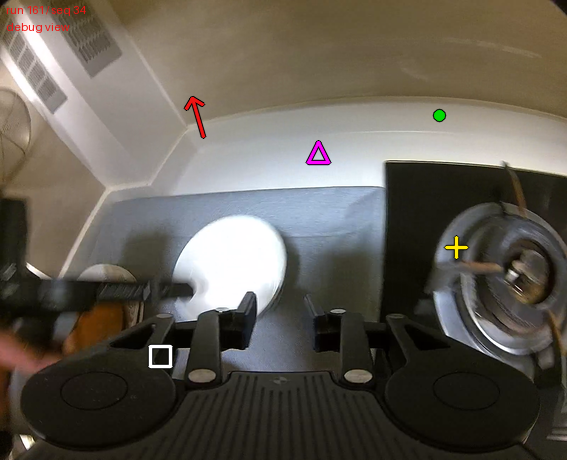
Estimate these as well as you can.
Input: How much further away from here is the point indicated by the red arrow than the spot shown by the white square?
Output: About 35.7 cm.
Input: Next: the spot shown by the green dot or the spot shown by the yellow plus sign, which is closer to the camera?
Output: The spot shown by the yellow plus sign.
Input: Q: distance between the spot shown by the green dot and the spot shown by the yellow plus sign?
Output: About 21.6 cm.
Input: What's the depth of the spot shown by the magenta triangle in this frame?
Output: About 39.4 cm.
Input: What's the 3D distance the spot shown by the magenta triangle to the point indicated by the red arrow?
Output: About 26.0 cm.
